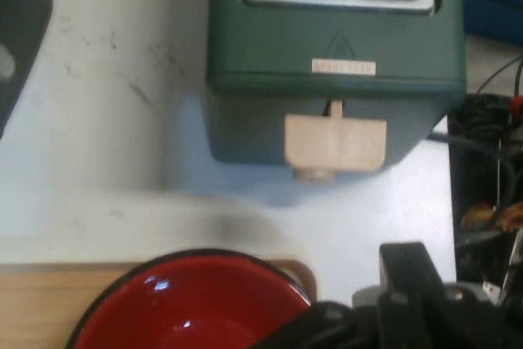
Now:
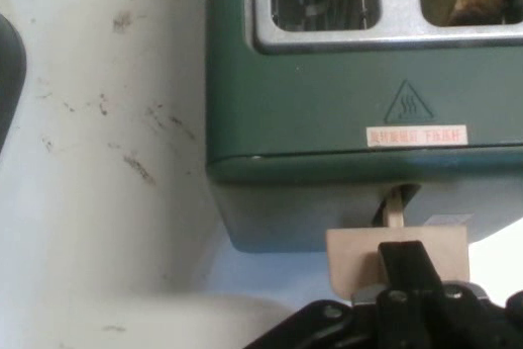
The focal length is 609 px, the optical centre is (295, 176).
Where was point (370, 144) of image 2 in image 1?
[313, 70]
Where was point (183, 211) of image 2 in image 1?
[173, 129]
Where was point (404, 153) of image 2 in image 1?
[335, 77]
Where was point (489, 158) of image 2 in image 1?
[389, 85]
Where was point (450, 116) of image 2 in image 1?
[366, 56]
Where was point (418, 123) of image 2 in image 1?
[345, 59]
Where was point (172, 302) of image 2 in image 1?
[162, 197]
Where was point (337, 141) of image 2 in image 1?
[293, 66]
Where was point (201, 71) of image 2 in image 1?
[193, 21]
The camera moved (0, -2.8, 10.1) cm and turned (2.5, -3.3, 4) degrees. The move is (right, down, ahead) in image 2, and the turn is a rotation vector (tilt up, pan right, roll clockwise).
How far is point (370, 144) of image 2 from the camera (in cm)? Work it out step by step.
In image 1: (313, 70)
Lens distortion: small
Corrected for the turn = (313, 70) rotated by (-2.5, 3.3, -4) degrees = (341, 95)
Disparity in y = 95 − 144 = -49 px
Pixels from centre = 95 − 176 = -81 px
Depth = (focal length × move down − pixels from centre × move ahead) / disparity = (609 × (-2.8) − (-81) × 10.1) / (-49) = (-1705.2 − (-818.1)) / (-49) = -887.1 / (-49) = 18.1 cm
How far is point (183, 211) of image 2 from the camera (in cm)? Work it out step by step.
In image 1: (173, 129)
Lens distortion: small
Corrected for the turn = (173, 129) rotated by (-2.5, 3.3, -4) degrees = (207, 163)
Disparity in y = 163 − 211 = -48 px
Pixels from centre = 163 − 176 = -13 px
Depth = (focal length × move down − pixels from centre × move ahead) / disparity = (609 × (-2.8) − (-13) × 10.1) / (-48) = (-1705.2 − (-131.3)) / (-48) = -1573.9 / (-48) = 32.8 cm
